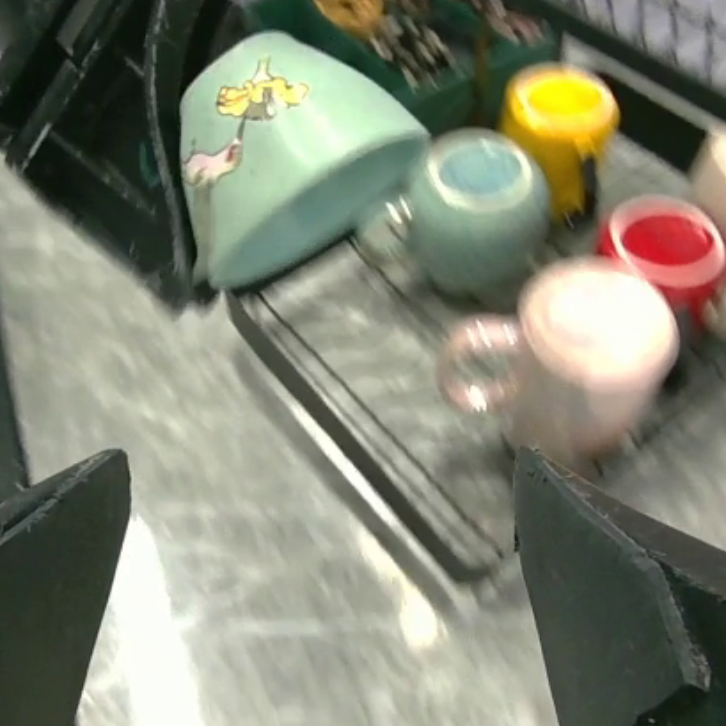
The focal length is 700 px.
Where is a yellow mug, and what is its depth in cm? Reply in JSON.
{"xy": [560, 110], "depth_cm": 53.1}
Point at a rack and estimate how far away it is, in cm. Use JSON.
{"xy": [350, 332], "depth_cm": 56.9}
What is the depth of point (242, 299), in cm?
56.1
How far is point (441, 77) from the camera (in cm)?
65.4
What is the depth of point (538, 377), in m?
0.396
